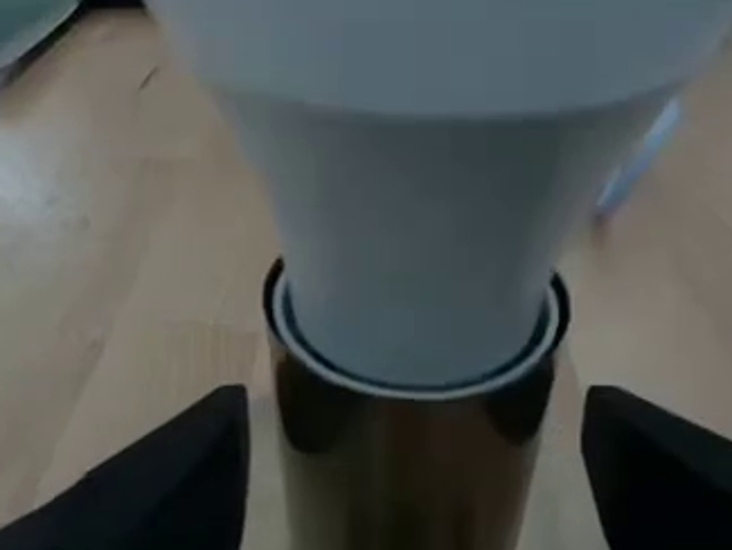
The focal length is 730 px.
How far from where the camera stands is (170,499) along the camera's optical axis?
0.069m

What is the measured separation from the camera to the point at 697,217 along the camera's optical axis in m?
0.261

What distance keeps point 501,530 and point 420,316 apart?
1.87 inches

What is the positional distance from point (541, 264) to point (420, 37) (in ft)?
0.115

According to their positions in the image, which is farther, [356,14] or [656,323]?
[656,323]

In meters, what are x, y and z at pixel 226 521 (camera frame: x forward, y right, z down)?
(0.090, -0.017, 0.031)

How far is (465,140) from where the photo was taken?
61mm

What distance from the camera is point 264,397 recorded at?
19.0 cm

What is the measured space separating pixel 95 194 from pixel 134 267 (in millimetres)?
52

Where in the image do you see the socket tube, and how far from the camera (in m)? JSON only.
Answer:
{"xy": [411, 472], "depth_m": 0.096}

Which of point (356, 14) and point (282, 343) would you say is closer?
point (356, 14)

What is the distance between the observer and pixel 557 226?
76 mm

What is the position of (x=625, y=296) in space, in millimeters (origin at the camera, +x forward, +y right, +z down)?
(226, 79, 7)

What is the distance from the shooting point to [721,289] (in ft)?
0.752

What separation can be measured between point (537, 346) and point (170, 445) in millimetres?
46

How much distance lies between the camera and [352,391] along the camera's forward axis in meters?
0.090

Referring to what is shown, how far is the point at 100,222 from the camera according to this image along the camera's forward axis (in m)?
0.256

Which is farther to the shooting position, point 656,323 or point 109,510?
point 656,323
